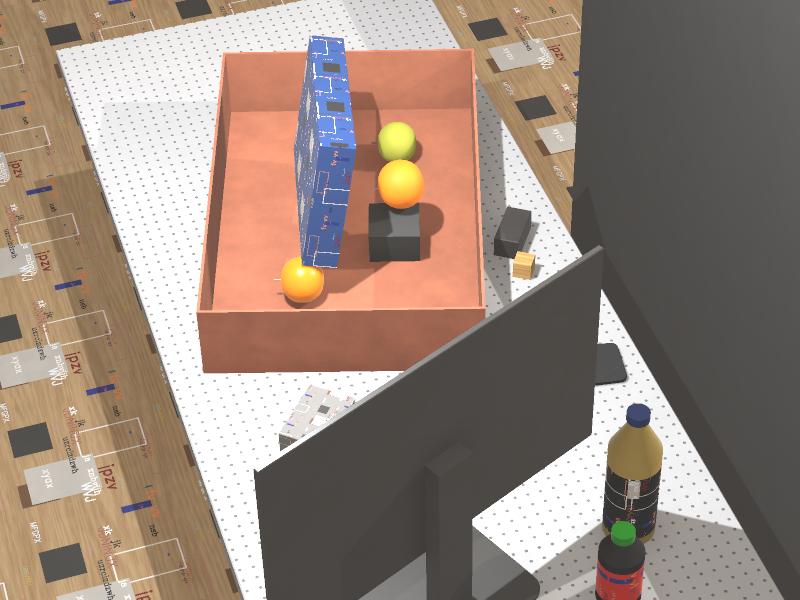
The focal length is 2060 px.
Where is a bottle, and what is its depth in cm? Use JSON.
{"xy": [620, 564], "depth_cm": 254.5}
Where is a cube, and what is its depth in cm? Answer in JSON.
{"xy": [523, 265], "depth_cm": 304.2}
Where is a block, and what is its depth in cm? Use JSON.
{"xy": [512, 232], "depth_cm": 308.2}
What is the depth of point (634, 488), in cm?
260.3
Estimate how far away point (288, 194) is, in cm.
320.5
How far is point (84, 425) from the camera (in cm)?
389.4
